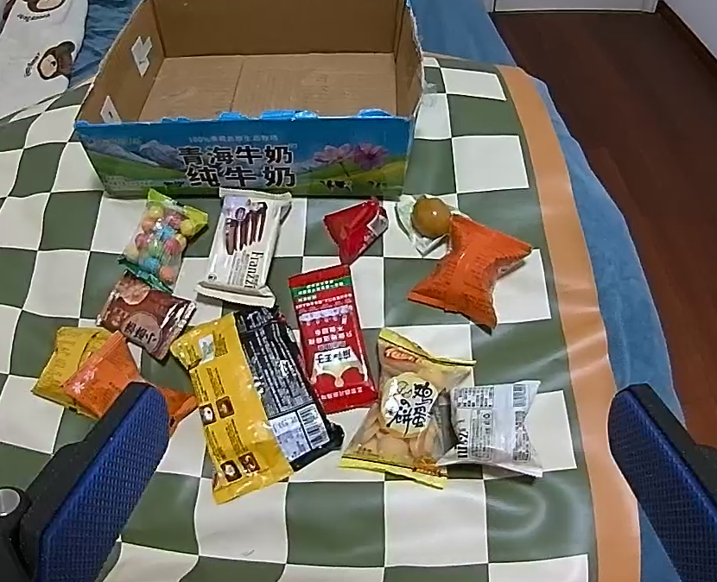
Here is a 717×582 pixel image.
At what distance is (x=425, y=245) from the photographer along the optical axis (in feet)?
1.721

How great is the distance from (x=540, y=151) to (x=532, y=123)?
0.049 metres

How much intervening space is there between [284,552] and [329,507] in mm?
53

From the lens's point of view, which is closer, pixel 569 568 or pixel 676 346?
pixel 569 568

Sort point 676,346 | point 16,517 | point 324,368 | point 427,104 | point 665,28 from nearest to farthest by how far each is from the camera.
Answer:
point 16,517
point 324,368
point 427,104
point 676,346
point 665,28

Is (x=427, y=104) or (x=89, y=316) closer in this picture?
(x=89, y=316)

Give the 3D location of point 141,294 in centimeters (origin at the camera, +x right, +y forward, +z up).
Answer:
(-21.7, 50.3, -0.7)

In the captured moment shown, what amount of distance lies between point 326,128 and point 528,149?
0.240 meters

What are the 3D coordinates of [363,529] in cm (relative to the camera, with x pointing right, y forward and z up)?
(0.2, 38.9, -18.8)

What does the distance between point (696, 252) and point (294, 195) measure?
132.8cm

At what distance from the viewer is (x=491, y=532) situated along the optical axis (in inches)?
14.62

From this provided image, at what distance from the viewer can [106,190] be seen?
542mm

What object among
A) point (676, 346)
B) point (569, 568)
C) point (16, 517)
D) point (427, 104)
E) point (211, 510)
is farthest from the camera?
point (676, 346)

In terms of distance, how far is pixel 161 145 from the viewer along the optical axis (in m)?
0.478

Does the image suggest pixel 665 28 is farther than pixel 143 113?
Yes

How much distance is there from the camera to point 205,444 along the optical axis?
44.5 centimetres

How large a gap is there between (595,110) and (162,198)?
63.65 inches

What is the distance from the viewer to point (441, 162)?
565 millimetres

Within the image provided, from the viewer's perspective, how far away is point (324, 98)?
609mm

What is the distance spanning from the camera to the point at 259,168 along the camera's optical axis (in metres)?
0.508

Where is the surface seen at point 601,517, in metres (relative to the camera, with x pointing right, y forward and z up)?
(0.187, 0.363, -0.184)

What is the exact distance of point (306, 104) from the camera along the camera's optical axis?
60.5 cm

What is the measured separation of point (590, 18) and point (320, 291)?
6.948 ft
